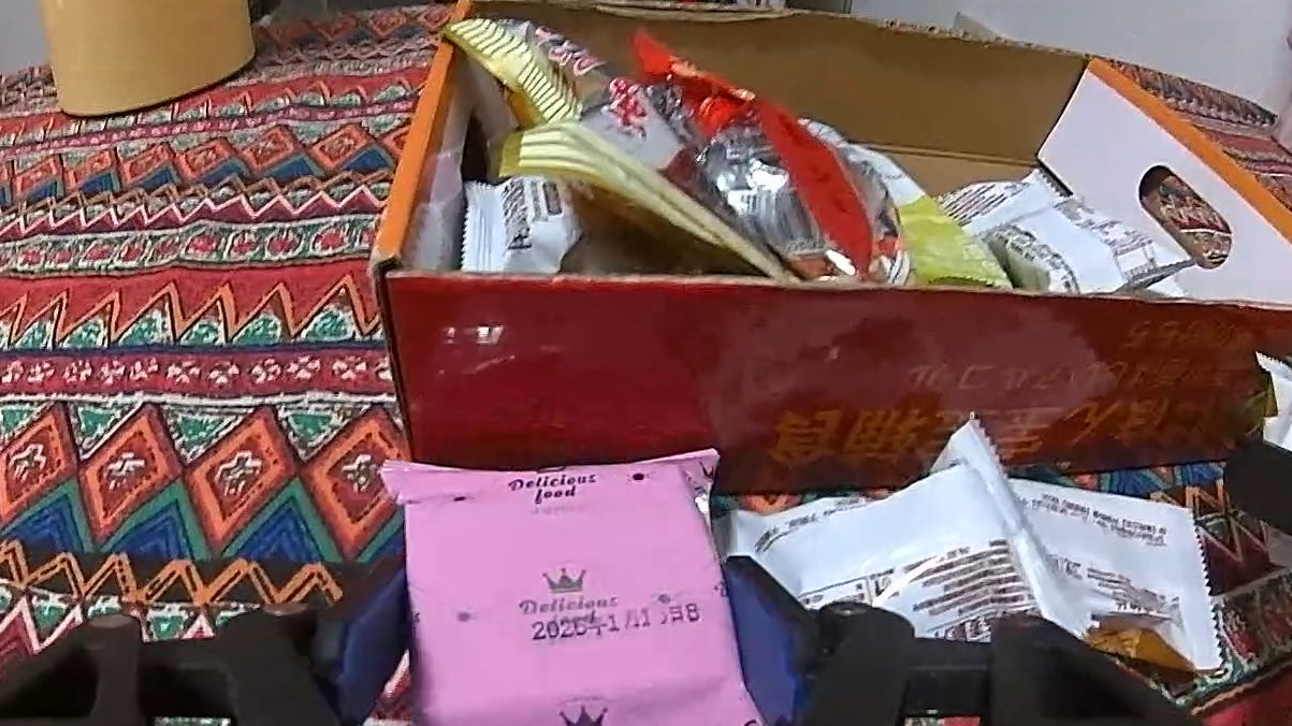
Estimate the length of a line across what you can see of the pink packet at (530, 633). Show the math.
True size: about 5.4 cm
Opposite edges: (414, 636), (732, 630)
Apparent size = sqrt((732 - 414)^2 + (636 - 630)^2) = 318 px
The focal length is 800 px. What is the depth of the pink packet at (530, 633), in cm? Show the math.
Depth = focal length * true size / apparent size = 800 * 5.4 / 318 = 13.6 cm
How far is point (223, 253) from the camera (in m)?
0.290
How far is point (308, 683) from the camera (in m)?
0.083
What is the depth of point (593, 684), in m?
0.123
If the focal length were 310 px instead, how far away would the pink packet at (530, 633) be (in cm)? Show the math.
Depth = focal length * true size / apparent size = 310 * 5.4 / 318 = 5.3 cm
